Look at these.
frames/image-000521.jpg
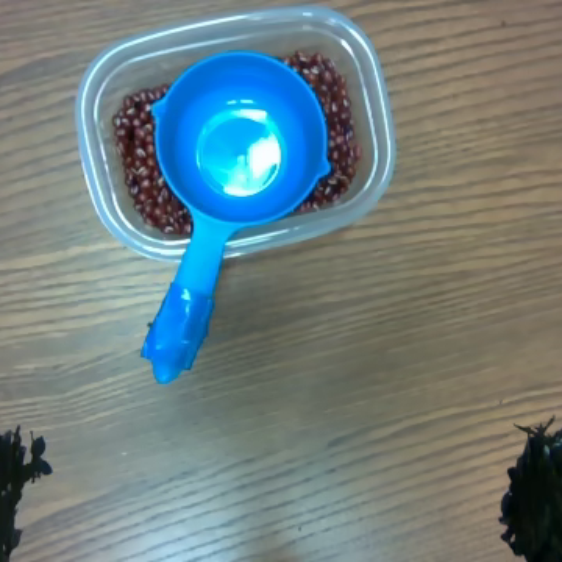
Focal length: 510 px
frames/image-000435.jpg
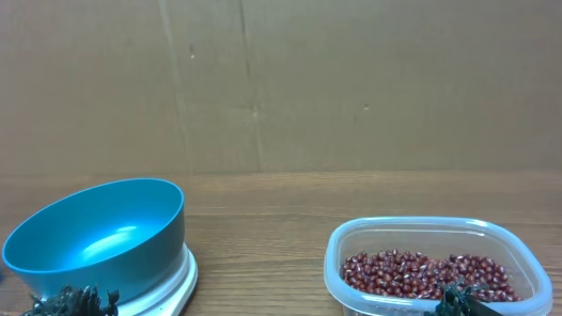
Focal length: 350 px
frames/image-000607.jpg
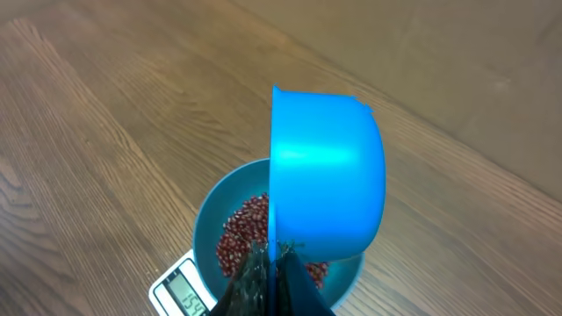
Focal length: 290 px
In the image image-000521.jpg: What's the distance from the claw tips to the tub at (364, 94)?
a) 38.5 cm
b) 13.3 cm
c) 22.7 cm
c)
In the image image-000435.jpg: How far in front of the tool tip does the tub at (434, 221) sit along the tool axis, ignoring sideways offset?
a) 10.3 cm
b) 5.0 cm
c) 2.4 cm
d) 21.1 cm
d)
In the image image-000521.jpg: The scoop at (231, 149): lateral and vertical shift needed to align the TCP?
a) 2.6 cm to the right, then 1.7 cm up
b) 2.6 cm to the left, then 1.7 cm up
b)
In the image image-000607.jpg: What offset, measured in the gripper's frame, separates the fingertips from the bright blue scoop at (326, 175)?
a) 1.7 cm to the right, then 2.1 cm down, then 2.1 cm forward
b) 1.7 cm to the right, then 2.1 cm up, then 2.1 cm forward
b)
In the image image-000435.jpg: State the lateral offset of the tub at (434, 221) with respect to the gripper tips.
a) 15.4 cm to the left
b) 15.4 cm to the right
b)
